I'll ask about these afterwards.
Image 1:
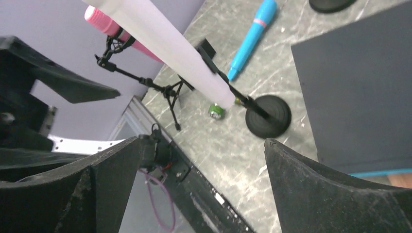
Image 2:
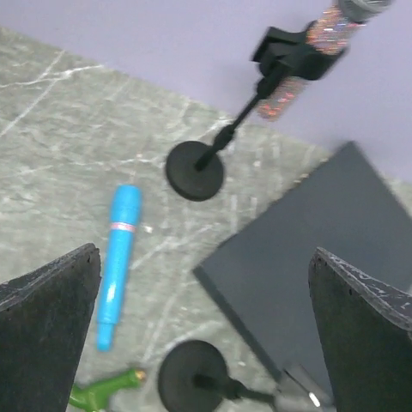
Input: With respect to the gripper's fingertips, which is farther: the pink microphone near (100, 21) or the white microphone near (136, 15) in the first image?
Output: pink microphone
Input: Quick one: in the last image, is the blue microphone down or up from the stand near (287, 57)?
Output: down
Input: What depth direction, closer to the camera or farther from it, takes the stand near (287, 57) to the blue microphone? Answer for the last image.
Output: farther
